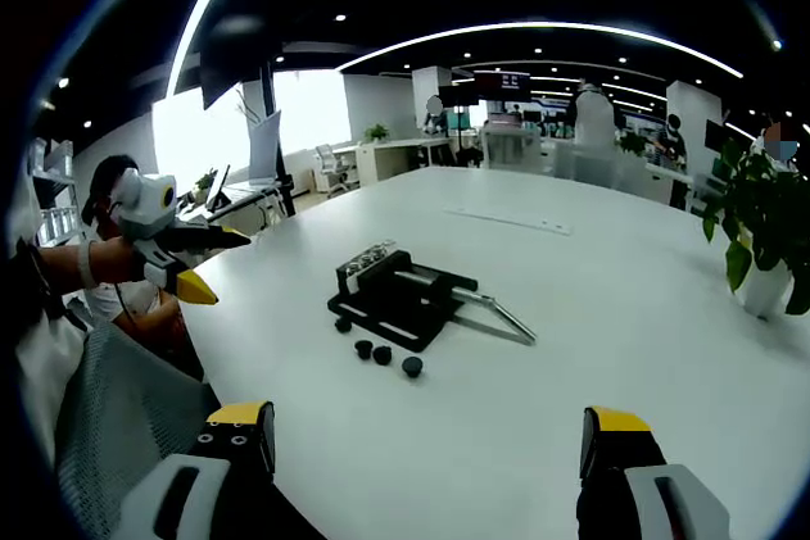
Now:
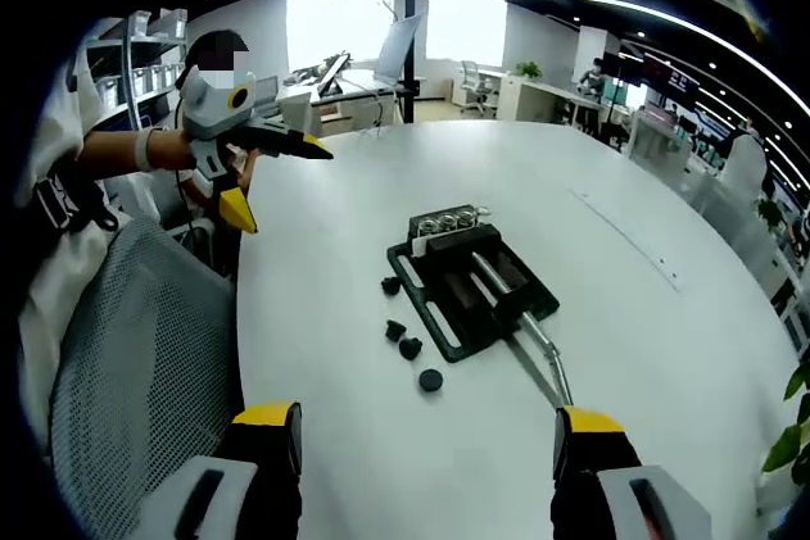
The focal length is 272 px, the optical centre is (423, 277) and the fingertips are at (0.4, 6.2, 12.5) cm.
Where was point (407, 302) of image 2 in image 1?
[362, 330]
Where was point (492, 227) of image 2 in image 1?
[400, 251]
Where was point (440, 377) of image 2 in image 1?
[419, 360]
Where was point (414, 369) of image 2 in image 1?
[394, 368]
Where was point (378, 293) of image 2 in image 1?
[335, 334]
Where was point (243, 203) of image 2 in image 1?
[198, 279]
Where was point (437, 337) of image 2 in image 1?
[399, 341]
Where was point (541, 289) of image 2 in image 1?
[457, 278]
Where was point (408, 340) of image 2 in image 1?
[379, 348]
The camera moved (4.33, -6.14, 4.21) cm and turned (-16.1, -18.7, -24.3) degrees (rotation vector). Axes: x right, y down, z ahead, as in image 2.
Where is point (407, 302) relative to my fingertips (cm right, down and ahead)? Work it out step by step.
Match in image 1: (362, 330)
Lens distortion: small
Without the rotation = (362, 330) rotated by (16.1, 18.7, 24.3) degrees = (450, 244)
Parallax in y = 244 − 302 = -58 px
Pixels from centre = 244 − 277 = -33 px
Depth = (focal length × move down − pixels from centre × move ahead) ÷ parallax = (272 × (-6.14) − (-33) × 4.21) ÷ (-58) = (-1670.08 − (-138.93)) ÷ (-58) = -1531.15 ÷ (-58) = 26.4 cm
Right of the camera = (x − centre x) × depth ÷ focal length = (407 − 423) × 26.4 ÷ 272 = -1.6 cm
Down from the camera = (y − centre y) × depth ÷ focal length = (302 − 277) × 26.4 ÷ 272 = 2.4 cm
From the fingertips = (right, down, depth) − fingertips = (-1.6, 2.4, 26.4) − (0.4, 6.2, 12.5) = (-2.0, -3.8, 13.9) cm
Would closing now pinch that exact spot? no
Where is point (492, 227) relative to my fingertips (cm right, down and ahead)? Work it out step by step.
Match in image 1: (400, 251)
Lens distortion: small
Without the rotation = (400, 251) rotated by (16.1, 18.7, 24.3) degrees = (521, 181)
Parallax in y = 181 − 227 = -46 px
Pixels from centre = 181 − 277 = -96 px
Depth = (focal length × move down − pixels from centre × move ahead) ÷ parallax = (272 × (-6.14) − (-96) × 4.21) ÷ (-46) = (-1670.08 − (-404.16)) ÷ (-46) = -1265.92 ÷ (-46) = 27.5 cm
Right of the camera ≈ 7.2 cm
Down from the camera ≈ -5.3 cm
From the fingertips = (right, down, depth) − fingertips = (7.2, -5.3, 27.5) − (0.4, 6.2, 12.5) = (6.8, -11.5, 15.0) cm
Would closing now pinch that exact spot? no
